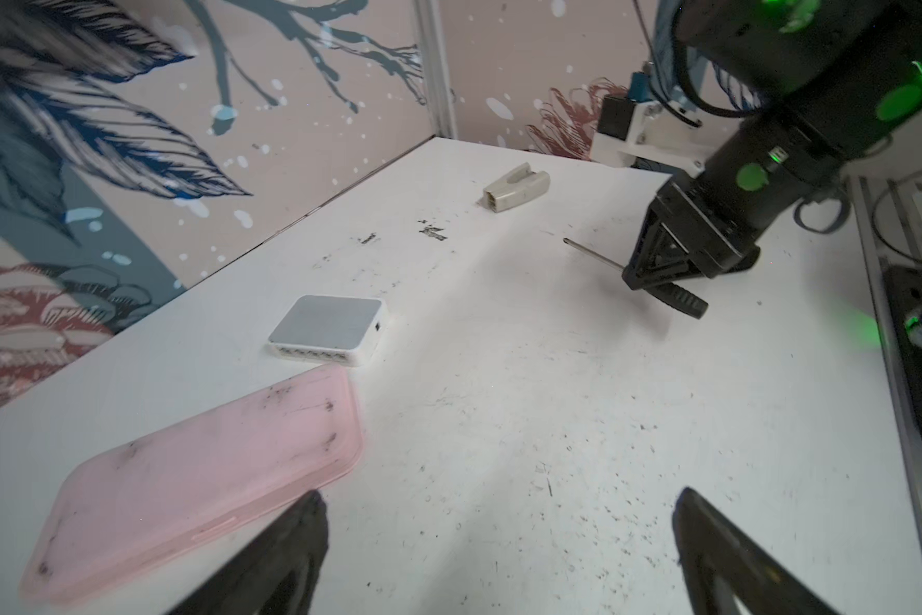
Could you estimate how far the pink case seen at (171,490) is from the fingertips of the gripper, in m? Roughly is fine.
approx. 0.27 meters
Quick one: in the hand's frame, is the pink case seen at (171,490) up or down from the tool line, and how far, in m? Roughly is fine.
0.13 meters down
